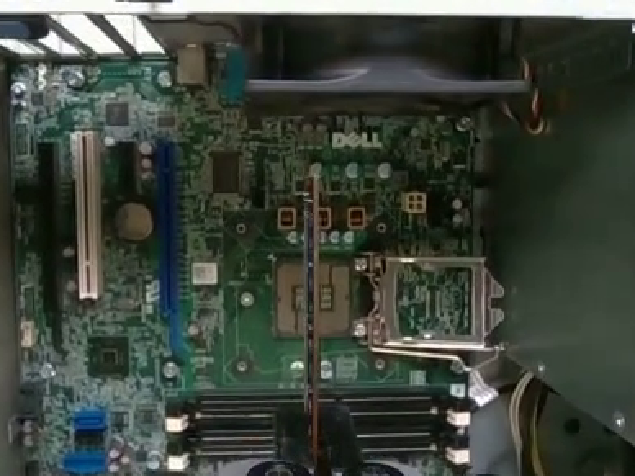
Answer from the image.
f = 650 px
**Question:** i need the depth for the green motherboard @ (233,316)
I need it in cm.
**Answer:** The camera is 34.7 cm from the green motherboard @ (233,316).

**Question:** Could you tell me how far apart the spot at pixel (609,202) and the green motherboard @ (233,316) really are? I need it in cm.
**Answer:** Around 19.3 cm.

**Question:** depth check: the spot at pixel (609,202) beyond the spot at pixel (339,357)? Yes or no?
**Answer:** no

